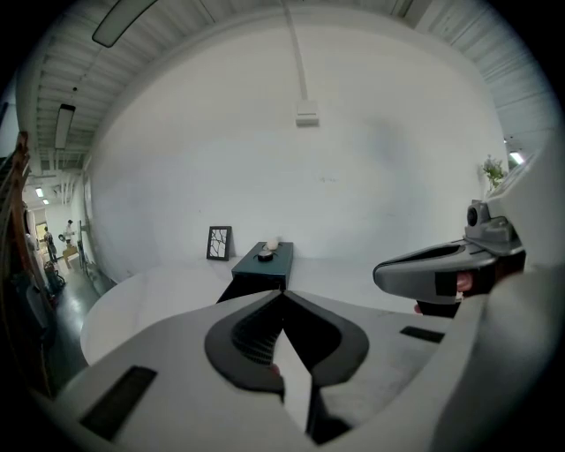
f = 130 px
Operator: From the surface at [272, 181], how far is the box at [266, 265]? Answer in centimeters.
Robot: 32.0 cm
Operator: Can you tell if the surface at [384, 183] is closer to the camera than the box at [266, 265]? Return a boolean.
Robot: false
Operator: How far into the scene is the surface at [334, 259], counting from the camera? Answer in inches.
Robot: 20.5 in
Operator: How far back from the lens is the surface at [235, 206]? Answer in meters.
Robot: 0.550 m
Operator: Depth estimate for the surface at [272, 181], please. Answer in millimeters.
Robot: 509 mm
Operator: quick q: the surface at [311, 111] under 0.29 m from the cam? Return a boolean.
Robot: false
